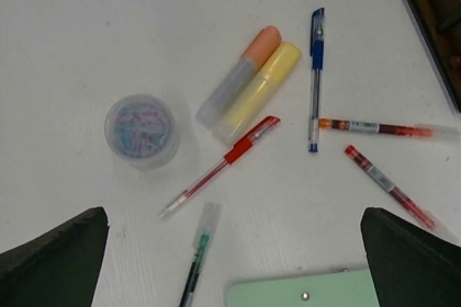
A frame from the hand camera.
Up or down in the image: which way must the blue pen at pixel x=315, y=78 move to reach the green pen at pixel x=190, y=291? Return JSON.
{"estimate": "down"}

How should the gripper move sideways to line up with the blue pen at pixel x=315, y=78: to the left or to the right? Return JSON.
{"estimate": "right"}

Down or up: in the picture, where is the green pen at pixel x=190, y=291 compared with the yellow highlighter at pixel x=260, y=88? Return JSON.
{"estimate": "down"}

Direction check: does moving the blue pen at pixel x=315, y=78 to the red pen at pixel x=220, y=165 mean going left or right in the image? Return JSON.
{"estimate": "left"}

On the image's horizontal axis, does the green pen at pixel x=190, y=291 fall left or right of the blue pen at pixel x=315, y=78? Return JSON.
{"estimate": "left"}

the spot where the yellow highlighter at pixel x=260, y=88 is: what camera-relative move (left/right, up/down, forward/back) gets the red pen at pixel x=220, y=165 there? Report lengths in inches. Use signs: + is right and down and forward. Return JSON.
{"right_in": 1.5, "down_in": -2.9, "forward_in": 0.0}

